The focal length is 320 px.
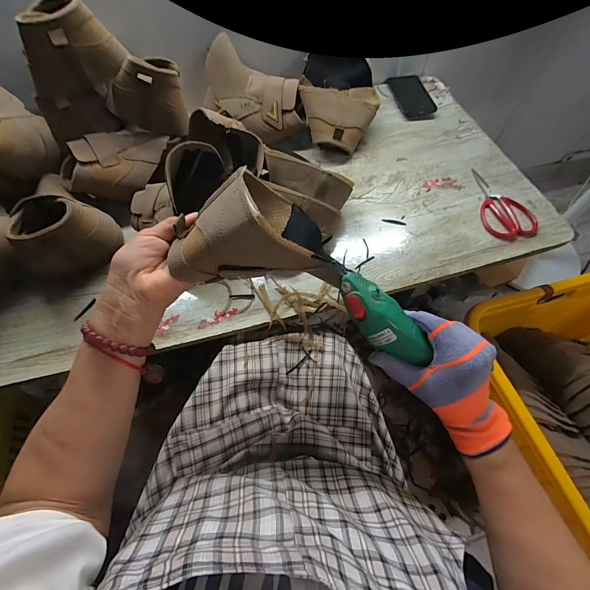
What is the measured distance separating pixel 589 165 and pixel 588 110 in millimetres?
299

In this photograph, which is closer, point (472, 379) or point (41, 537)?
point (41, 537)

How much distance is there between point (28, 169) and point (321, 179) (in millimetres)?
537

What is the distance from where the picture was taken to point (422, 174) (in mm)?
714

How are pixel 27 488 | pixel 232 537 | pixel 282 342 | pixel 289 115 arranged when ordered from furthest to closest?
pixel 289 115 > pixel 282 342 > pixel 27 488 > pixel 232 537

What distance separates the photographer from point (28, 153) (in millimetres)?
569

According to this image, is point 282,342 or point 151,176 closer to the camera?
point 282,342

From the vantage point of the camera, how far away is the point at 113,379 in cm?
28.5

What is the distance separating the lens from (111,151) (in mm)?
588

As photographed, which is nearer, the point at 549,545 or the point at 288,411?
the point at 549,545

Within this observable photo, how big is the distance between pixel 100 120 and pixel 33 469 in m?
0.61

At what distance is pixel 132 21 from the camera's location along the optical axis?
725 mm

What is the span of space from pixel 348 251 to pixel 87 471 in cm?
49.1

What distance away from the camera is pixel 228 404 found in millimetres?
477

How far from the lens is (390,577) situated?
0.21 meters

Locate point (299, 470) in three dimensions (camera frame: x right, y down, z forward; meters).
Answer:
(0.005, 0.184, 0.332)

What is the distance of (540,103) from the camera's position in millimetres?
1148

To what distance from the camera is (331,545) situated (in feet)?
0.71

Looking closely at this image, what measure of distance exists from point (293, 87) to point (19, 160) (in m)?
0.54

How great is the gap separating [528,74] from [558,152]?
62.5 centimetres

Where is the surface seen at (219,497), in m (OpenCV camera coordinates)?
(-0.062, 0.166, 0.260)

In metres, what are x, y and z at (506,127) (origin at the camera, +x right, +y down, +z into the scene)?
(0.805, -0.635, 1.206)

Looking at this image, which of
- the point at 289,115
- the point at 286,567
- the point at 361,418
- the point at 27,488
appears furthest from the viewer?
the point at 289,115
